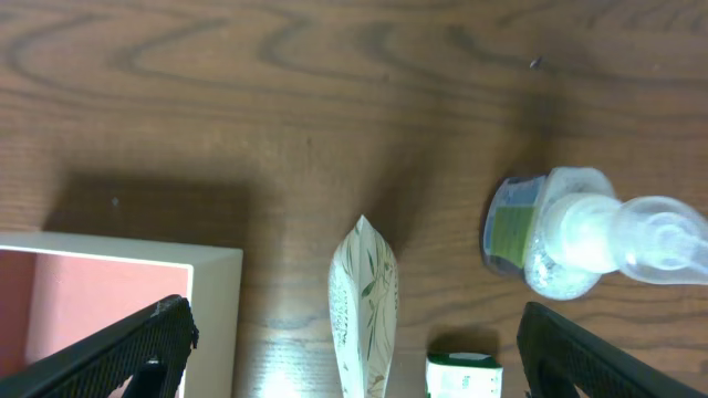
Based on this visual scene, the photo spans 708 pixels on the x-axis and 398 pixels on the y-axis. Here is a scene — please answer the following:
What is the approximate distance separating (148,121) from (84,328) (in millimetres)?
194

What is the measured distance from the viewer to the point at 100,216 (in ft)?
1.052

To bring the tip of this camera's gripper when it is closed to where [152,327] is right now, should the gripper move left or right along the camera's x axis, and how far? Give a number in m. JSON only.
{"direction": "left", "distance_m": 0.046}

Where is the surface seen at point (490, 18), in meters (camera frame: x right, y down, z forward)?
(0.122, -0.157, 0.311)

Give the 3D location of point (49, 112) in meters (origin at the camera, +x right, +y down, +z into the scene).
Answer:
(-0.276, -0.078, 0.326)

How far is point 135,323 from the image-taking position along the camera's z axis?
0.081m

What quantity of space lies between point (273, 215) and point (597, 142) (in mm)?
285

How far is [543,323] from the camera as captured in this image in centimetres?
8.0

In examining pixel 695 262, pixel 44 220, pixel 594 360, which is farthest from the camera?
pixel 44 220

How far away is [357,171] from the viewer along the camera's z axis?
1.023 feet

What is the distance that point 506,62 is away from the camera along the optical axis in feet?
1.014

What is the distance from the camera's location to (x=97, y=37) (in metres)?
0.326

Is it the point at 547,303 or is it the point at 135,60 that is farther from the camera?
the point at 135,60

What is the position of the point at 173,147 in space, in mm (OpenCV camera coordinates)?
(-159, -45, 320)

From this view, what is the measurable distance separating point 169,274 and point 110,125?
146 mm

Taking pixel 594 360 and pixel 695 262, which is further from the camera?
pixel 695 262

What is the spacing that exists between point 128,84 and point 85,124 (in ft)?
0.176

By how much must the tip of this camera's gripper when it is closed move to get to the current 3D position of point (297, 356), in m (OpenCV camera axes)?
(-0.046, 0.102, 0.213)

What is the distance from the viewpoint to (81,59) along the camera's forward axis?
12.82 inches

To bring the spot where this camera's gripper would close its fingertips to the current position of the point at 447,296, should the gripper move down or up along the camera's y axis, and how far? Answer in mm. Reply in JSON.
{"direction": "down", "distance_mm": 50}

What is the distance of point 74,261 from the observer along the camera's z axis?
319 mm

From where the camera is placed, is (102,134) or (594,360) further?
(102,134)

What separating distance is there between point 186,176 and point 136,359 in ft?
0.878

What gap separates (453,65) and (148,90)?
0.893ft

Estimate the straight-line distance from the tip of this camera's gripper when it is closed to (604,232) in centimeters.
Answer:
13.6

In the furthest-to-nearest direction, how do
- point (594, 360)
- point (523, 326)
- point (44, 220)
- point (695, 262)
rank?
point (44, 220) > point (695, 262) > point (523, 326) > point (594, 360)

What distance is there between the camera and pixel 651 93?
0.991 feet
